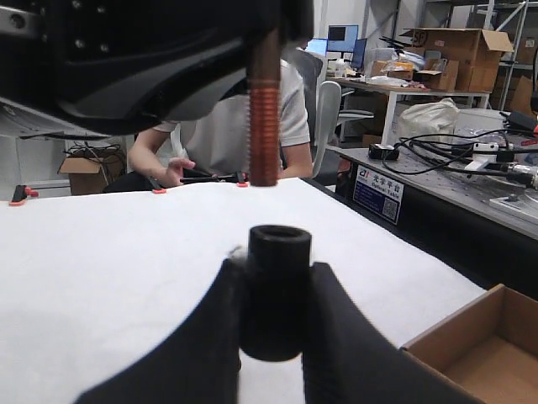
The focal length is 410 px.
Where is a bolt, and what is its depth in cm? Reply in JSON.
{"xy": [265, 127], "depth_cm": 10.8}
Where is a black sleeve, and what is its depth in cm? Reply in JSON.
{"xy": [275, 287], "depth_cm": 10.7}
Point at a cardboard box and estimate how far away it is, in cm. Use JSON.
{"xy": [471, 353], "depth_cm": 34.2}
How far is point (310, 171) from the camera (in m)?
1.142
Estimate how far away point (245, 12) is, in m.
0.100
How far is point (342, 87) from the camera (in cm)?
316.5
